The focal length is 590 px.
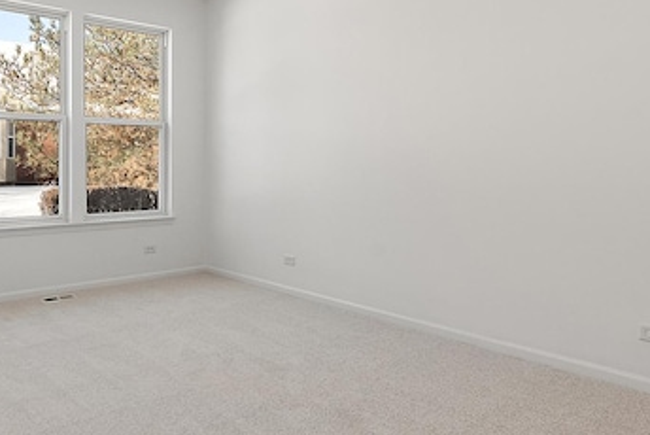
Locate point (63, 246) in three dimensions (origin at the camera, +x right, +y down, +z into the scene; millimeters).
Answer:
(-2333, 267, 4988)

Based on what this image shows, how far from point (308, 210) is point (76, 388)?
2531mm

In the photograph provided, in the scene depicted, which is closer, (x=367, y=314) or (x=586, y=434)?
(x=586, y=434)

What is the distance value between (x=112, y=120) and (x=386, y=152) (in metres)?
2.64

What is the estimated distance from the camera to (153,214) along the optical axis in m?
5.75

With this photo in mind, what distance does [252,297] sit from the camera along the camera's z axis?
5.06m

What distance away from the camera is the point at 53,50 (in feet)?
15.9

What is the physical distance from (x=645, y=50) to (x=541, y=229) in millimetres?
1109

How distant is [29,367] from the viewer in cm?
322

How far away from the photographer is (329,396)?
3.09 m

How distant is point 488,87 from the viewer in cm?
385

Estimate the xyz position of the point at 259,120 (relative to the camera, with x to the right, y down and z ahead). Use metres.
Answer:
(-0.62, -0.92, 5.39)

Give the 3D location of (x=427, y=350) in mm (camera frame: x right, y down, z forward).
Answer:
(599, 797, 3909)

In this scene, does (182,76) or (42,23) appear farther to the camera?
(182,76)

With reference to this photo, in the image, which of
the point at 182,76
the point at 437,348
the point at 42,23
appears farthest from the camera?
the point at 182,76

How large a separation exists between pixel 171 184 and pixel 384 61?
102 inches

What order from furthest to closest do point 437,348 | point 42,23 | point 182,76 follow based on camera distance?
1. point 182,76
2. point 42,23
3. point 437,348

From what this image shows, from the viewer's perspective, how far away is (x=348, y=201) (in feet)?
15.5

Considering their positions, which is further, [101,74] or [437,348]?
[101,74]

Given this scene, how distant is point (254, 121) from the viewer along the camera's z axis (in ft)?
17.9

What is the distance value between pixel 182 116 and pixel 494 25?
3222 millimetres

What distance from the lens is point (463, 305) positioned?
4.11m

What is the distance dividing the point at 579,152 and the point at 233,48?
3363 millimetres
